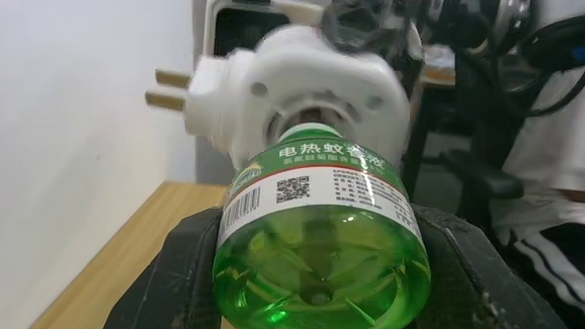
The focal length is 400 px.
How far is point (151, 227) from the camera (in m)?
0.483
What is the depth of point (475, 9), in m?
0.268
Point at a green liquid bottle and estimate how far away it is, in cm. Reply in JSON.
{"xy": [322, 265], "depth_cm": 7.6}
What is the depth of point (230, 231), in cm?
7.5
